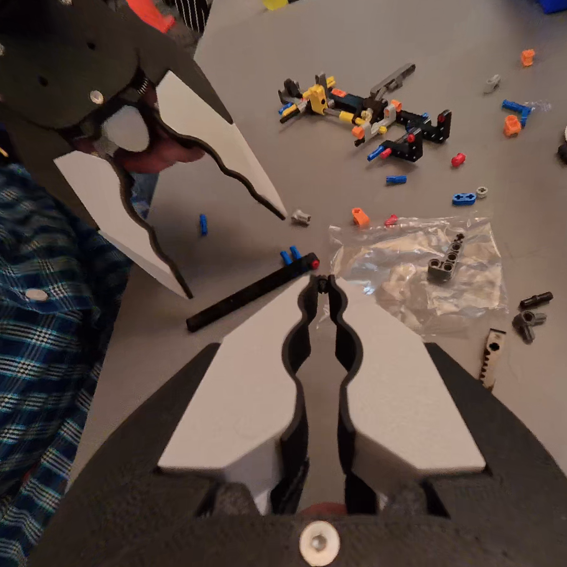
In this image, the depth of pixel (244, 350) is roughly 3.6 inches.
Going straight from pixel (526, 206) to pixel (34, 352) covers 12.8 inches.
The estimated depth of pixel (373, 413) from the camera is 2.8 inches.
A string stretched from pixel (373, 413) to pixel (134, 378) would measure 8.3 inches.
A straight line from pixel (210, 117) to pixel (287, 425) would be 7.7 inches long.
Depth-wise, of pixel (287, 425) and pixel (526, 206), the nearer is pixel (287, 425).
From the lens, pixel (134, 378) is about 9.4 inches away.
